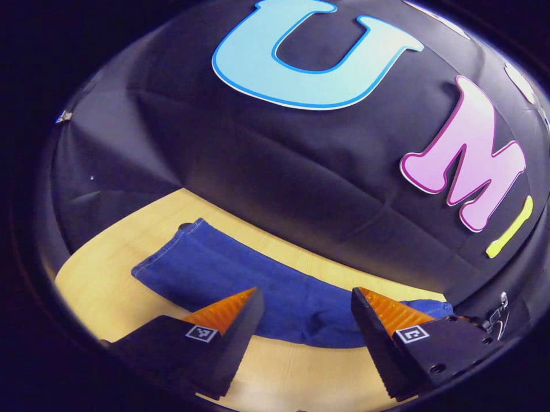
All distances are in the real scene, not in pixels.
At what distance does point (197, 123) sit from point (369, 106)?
0.312m

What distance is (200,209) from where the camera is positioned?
0.469 m

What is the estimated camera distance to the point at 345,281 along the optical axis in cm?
42.8

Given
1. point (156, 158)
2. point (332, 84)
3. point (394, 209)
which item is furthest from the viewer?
point (156, 158)

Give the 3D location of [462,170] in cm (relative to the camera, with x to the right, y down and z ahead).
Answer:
(32.1, -7.5, 18.8)

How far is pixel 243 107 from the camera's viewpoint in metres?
0.262

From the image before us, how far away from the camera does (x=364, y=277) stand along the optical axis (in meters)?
0.458

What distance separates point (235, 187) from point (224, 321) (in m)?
0.342

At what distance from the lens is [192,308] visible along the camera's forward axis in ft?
0.774

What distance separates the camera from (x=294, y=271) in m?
0.395

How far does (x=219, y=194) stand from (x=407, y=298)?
65.6cm

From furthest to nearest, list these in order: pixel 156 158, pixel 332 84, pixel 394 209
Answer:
pixel 156 158 → pixel 394 209 → pixel 332 84

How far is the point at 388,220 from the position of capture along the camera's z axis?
1.039 feet

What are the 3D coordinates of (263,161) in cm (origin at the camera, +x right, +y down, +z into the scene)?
(-2.2, -9.2, 32.5)

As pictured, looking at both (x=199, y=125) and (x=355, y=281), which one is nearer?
(x=199, y=125)

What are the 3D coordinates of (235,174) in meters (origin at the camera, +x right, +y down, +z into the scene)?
(-0.083, -0.074, 0.372)

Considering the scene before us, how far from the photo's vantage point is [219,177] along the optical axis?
398mm

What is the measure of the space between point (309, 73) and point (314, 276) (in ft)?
1.567

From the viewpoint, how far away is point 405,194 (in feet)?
0.878

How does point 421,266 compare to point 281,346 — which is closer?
point 281,346

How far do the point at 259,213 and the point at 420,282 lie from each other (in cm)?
57.7

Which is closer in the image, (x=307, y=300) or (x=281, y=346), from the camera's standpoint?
(x=281, y=346)

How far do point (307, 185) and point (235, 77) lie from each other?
0.261 metres
